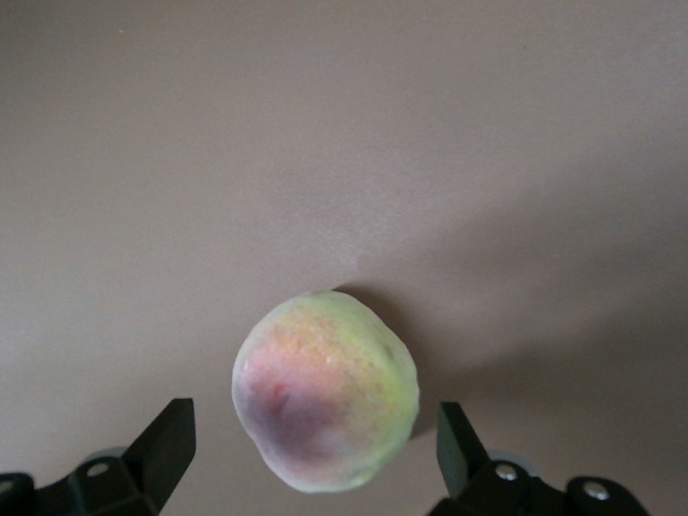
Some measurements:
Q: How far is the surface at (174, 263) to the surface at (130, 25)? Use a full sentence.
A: The 3D distance between the surface at (174, 263) and the surface at (130, 25) comes to 137mm.
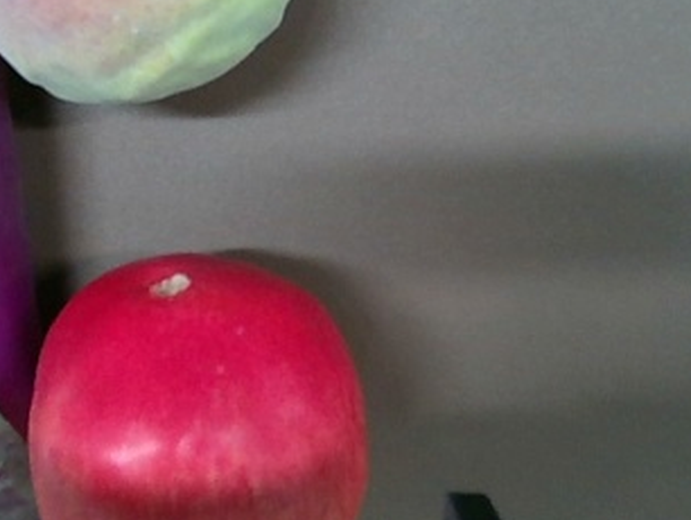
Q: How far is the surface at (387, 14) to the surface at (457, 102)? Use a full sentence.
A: The 3D distance between the surface at (387, 14) and the surface at (457, 102) comes to 27mm.
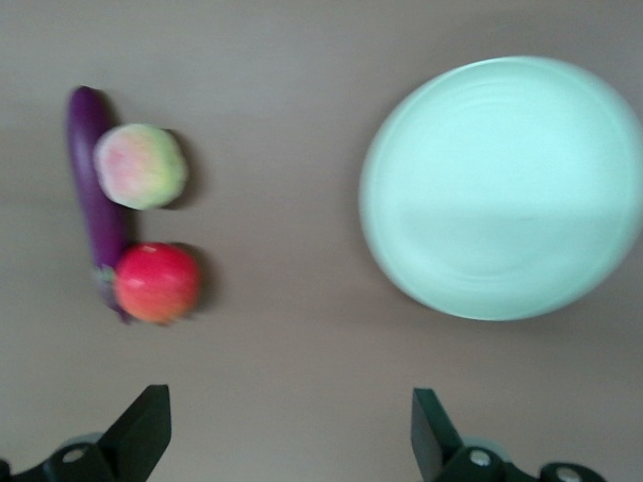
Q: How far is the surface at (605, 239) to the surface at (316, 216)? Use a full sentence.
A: The 3D distance between the surface at (605, 239) and the surface at (316, 216) comes to 255mm.
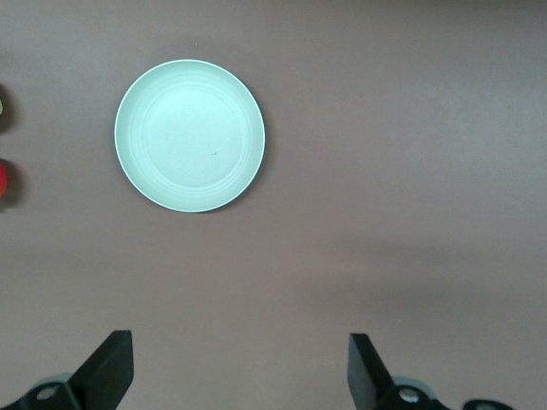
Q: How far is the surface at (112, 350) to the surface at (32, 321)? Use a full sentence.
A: The 3D distance between the surface at (112, 350) and the surface at (32, 321) comes to 614mm.
